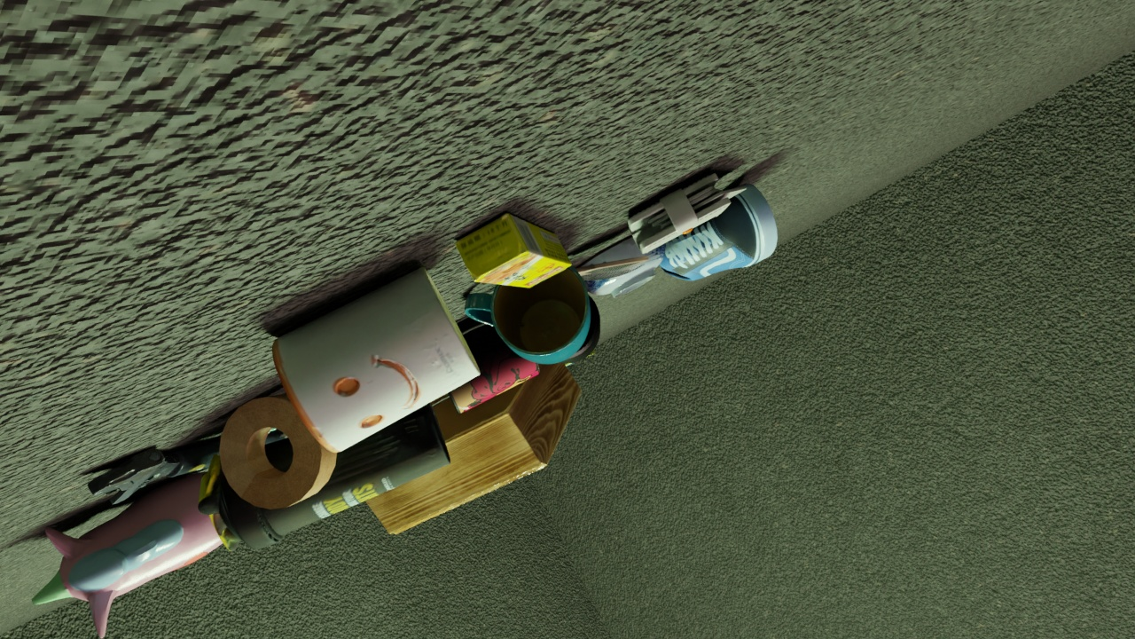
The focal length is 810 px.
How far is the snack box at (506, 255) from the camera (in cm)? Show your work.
Edges: (472, 279), (555, 234)
True size across the line of sight ≈ 6.6 cm
Size in the image = √((555 − 472)² + (279 − 234)²) = 94 px
Depth = focal length × true size ÷ size in the image = 810 × 6.6 ÷ 94 = 56.9 cm
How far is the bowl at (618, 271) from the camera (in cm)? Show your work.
Edges: (587, 290), (662, 249)
True size across the line of sight ≈ 9.5 cm
Size in the image = √((662 − 587)² + (290 − 249)²) = 85 px
Depth = focal length × true size ÷ size in the image = 810 × 9.5 ÷ 85 = 90.5 cm
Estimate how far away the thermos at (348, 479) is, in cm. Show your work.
Edges: (213, 522), (446, 446)
True size across the line of sight ≈ 23.0 cm
Size in the image = √((446 − 213)² + (522 − 446)²) = 245 px
Depth = focal length × true size ÷ size in the image = 810 × 23.0 ÷ 245 = 76.0 cm
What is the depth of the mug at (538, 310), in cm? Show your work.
Edges: (465, 313), (593, 313)
True size across the line of sight ≈ 11.3 cm
Size in the image = 593 − 465 = 128 px
Depth = focal length × true size ÷ size in the image = 810 × 11.3 ÷ 128 = 71.5 cm
